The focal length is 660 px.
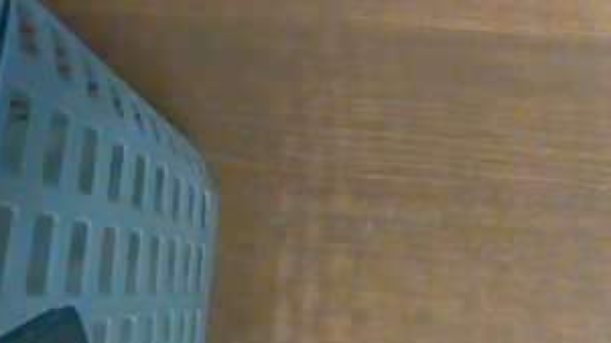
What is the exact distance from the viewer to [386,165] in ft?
1.420

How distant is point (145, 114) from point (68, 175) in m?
0.087

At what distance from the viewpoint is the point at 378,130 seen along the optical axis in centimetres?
43.8

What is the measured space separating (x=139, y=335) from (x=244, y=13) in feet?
0.797

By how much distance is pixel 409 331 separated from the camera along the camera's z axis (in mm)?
410

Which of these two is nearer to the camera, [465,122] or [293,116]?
[465,122]

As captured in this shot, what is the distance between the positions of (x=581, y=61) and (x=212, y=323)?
0.294 meters

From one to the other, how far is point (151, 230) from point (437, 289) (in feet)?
0.575

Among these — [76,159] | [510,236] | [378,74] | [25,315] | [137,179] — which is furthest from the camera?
[378,74]

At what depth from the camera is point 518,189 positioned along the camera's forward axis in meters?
0.406

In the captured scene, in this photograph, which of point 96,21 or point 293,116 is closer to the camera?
point 293,116

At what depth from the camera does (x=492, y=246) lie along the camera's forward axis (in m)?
0.405

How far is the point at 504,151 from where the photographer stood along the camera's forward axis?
0.413 metres

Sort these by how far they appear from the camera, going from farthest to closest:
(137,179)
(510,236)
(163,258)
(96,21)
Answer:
1. (96,21)
2. (510,236)
3. (163,258)
4. (137,179)

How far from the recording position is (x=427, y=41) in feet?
1.446

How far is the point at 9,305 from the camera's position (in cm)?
22.4

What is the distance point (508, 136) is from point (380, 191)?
91 mm

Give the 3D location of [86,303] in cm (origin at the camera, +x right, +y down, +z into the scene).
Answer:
(-8.2, 5.0, 27.6)

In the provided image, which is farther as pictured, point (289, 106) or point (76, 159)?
point (289, 106)

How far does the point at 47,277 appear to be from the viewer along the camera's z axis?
0.247 metres

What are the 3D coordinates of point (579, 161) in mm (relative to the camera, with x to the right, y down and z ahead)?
(174, -6, 399)

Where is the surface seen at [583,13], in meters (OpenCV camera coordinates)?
(0.187, -0.106, 0.415)

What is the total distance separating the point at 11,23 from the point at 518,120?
30.9 cm
